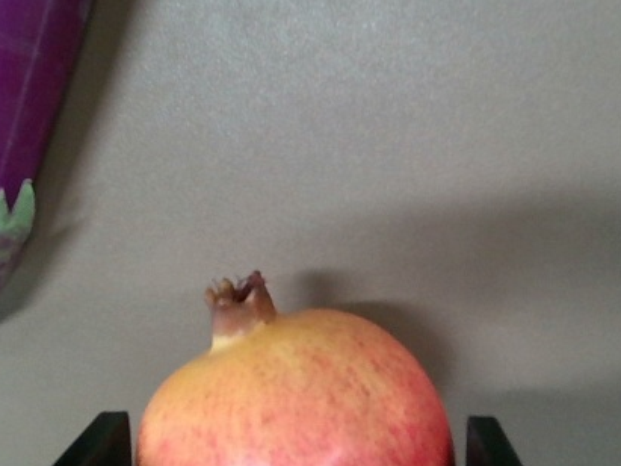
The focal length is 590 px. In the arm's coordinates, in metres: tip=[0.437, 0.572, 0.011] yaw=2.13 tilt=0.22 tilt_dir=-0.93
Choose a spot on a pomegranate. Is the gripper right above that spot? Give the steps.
Pomegranate: at (296, 448)
Spot straight below the gripper: (303, 430)
Gap right in the picture ≈ 0.013 m
Gap up in the picture ≈ 0.023 m (measured in the arm's xy plane; from this camera angle, the point appears below the landing spot)
Picture right, in the arm's axes = (cos(yaw), sin(yaw)) = (cos(2.13), sin(2.13)) = (-0.531, 0.848)
Picture up, in the arm's axes = (-sin(yaw), cos(yaw)) = (-0.848, -0.531)
Move = gap right * picture right + gap up * picture up = 0.013 * (-0.531, 0.848) + 0.023 * (-0.848, -0.531) = (-0.026, -0.001) m
New position = tip + move = (0.437, 0.572) + (-0.026, -0.001) = (0.411, 0.571) m
Length of the move = sqrt((-0.026)^2 + (-0.001)^2) = 0.026 m
Lined up (within 0.02 m)? 0.026 >= 0.02, so no
